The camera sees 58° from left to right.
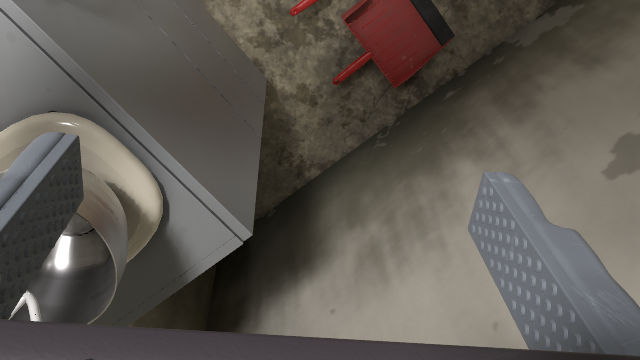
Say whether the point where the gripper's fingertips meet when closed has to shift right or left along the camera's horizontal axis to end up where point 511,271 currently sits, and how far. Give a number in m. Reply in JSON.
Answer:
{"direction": "right", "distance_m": 0.056}

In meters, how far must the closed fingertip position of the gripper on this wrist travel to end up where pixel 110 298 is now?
0.591

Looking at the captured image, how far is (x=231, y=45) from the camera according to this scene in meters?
1.449

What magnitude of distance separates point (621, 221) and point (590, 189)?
10.4 cm

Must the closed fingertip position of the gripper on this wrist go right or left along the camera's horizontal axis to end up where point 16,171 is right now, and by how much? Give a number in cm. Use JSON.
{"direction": "left", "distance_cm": 5.9}

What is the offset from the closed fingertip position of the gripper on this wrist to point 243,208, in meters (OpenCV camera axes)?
(-0.110, 0.044, 0.741)

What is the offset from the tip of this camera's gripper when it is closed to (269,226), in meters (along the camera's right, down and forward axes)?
(-0.143, 0.140, 1.582)

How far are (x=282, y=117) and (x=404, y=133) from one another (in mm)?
360

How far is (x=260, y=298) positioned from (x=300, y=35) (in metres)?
0.714

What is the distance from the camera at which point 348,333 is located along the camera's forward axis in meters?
1.139

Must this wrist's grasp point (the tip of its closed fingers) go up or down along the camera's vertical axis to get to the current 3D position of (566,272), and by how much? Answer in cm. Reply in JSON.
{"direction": "down", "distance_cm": 1.8}

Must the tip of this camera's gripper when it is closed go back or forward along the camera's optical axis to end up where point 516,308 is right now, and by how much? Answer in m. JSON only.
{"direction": "back", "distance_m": 0.027}

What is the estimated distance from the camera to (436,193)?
4.239ft

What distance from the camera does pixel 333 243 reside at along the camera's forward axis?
1427 millimetres

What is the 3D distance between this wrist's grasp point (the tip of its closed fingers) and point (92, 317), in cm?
61.7

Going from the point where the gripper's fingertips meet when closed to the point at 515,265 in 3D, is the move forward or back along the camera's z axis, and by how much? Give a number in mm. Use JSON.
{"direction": "back", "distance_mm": 24}

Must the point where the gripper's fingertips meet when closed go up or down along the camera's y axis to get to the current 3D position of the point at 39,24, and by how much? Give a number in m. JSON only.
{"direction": "up", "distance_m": 0.195}

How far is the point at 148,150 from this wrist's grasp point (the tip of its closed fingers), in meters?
0.682

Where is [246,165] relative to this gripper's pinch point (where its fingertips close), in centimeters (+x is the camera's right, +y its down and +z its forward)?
(-12.1, -2.7, 86.6)

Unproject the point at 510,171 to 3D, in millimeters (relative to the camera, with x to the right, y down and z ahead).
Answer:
(388, -17, 1176)
